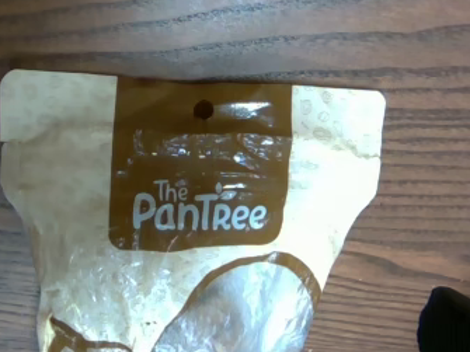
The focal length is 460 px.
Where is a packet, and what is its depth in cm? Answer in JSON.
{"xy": [188, 187], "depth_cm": 17.3}
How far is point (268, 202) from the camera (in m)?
0.18
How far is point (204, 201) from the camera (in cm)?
17.4
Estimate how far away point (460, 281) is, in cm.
24.2
